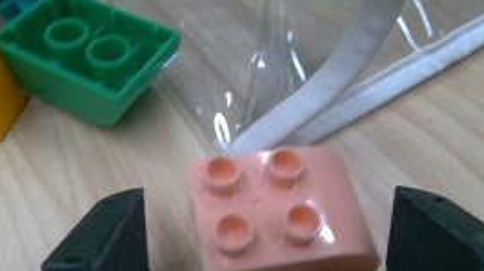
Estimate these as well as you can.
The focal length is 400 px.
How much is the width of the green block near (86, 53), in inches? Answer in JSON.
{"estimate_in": 1.9}
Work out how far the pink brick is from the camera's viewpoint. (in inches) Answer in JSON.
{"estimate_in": 3.6}
